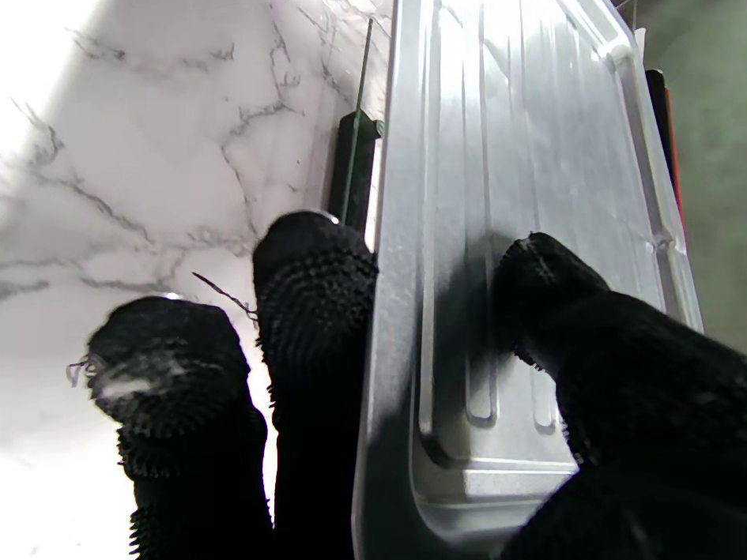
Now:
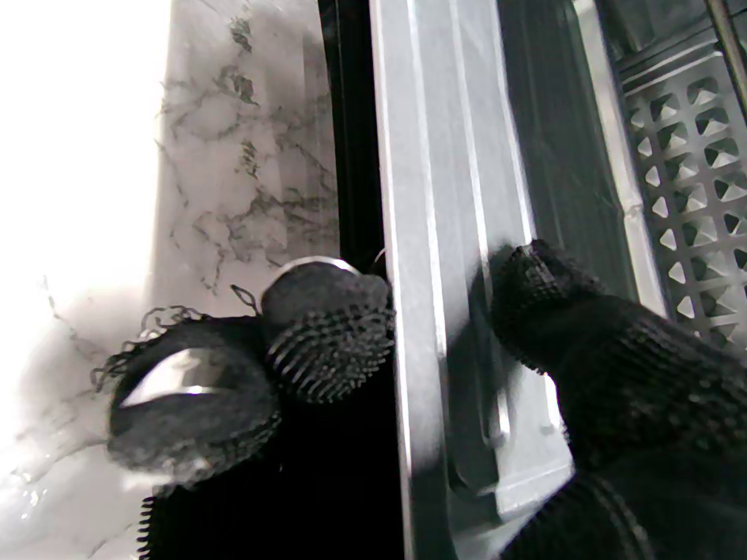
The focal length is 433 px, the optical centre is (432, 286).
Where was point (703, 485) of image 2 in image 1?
on the gripper
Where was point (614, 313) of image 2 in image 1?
on the gripper
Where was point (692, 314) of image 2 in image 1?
hidden
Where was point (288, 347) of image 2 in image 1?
on the gripper
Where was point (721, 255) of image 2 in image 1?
hidden
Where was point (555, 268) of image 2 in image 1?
on the gripper
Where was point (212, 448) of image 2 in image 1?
on the gripper
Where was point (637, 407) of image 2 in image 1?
on the gripper
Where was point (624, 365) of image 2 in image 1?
on the gripper
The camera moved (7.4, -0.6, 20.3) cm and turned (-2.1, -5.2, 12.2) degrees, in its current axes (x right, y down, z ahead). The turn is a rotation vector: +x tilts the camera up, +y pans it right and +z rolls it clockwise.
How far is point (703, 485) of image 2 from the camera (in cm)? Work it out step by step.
Same point in image 1: it moves with the camera, so can't triangulate
Depth by eye ~ 5.3 cm
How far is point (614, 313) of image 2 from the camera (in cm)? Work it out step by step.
Same point in image 1: it moves with the camera, so can't triangulate
Depth by eye ~ 7.5 cm
